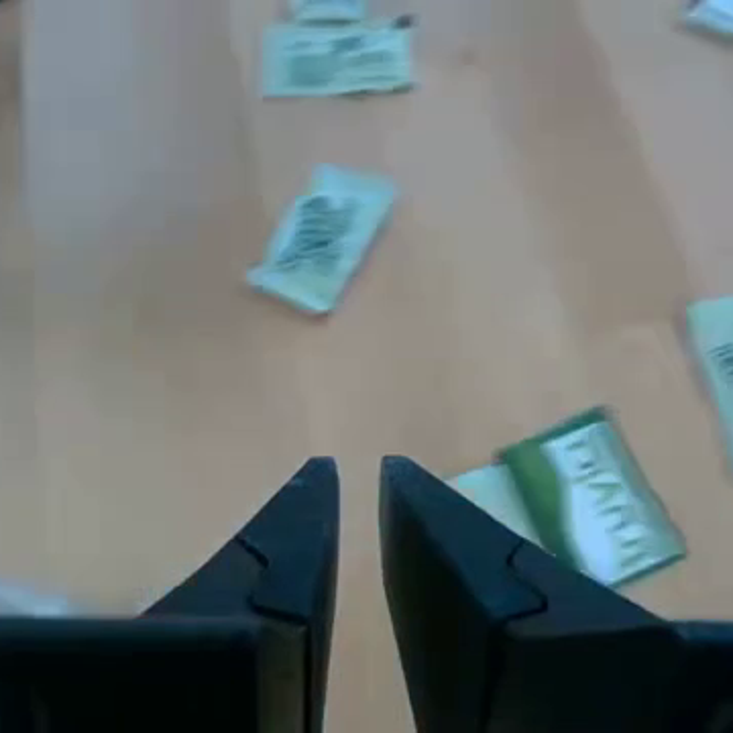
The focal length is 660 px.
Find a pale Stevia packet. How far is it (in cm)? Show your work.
Pixel: (605, 528)
Edge pixels: (558, 427), (629, 580)
Size in the image = √((629 − 558)² + (580 − 427)²) = 169 px
Actual size ≈ 4.9 cm
Distance = focal length × actual size / size in the image = 660 × 4.9 / 169 = 19.1 cm
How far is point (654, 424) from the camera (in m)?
0.208
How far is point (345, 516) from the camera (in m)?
0.209
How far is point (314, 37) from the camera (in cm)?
27.5
